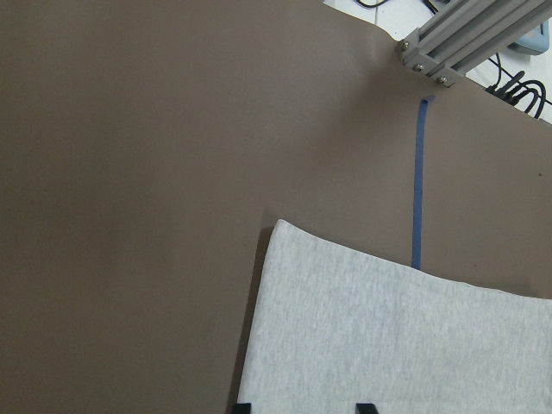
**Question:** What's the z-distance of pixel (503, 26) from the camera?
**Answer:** 352mm

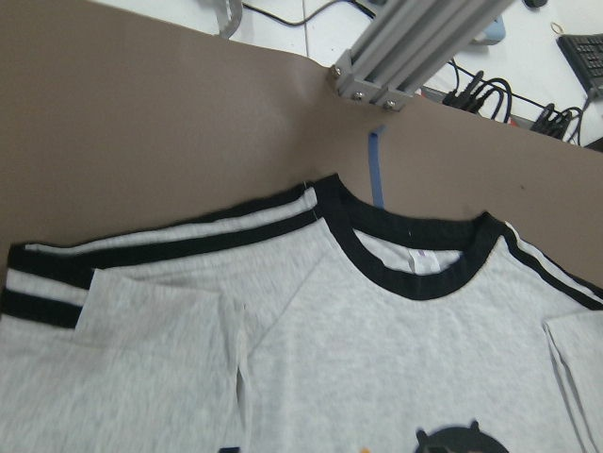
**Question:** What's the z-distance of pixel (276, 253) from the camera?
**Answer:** 289mm

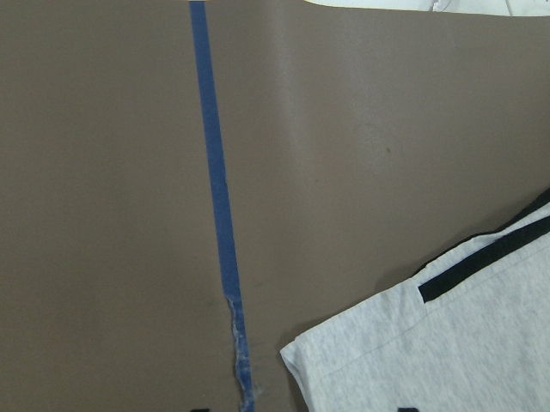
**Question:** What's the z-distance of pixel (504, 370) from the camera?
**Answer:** 261mm

